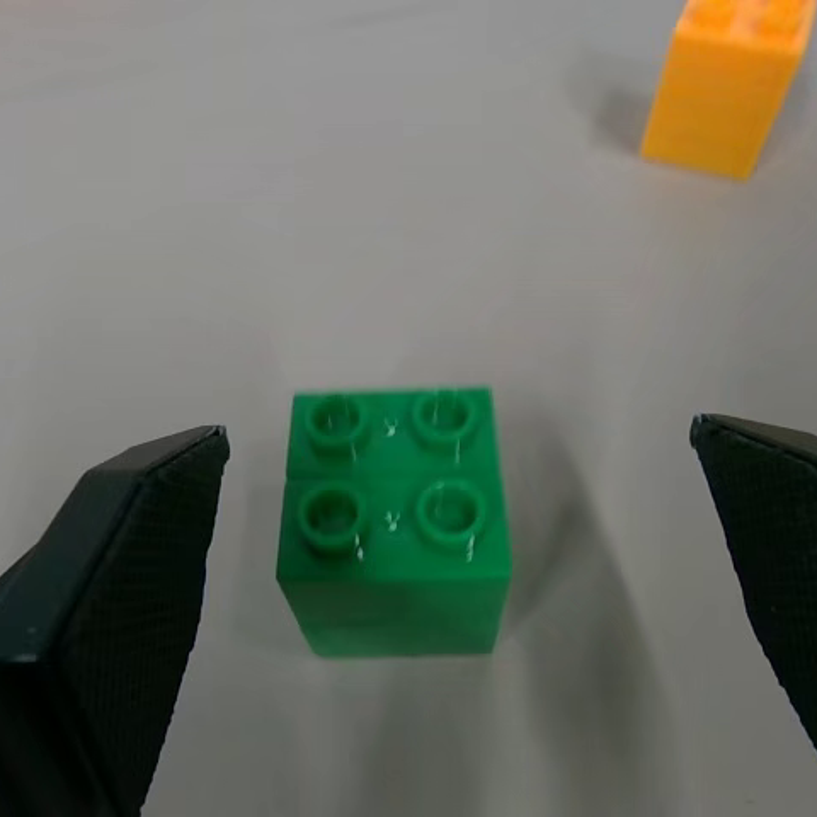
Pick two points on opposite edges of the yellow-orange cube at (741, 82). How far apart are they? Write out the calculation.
Real size: about 3.2 cm
Endpoints: (665, 61), (786, 95)
Size in pixels = sqrt((786 - 665)^2 + (95 - 61)^2) = 126 px
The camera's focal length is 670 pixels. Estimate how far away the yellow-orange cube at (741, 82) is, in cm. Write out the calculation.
Depth = focal length * real size / size in pixels = 670 * 3.2 / 126 = 17.0 cm
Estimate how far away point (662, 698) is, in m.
0.11
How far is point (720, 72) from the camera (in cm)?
16.8
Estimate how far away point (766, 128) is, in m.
0.17
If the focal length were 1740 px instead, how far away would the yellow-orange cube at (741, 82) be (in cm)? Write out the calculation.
Depth = focal length * real size / size in pixels = 1740 * 3.2 / 126 = 44.2 cm
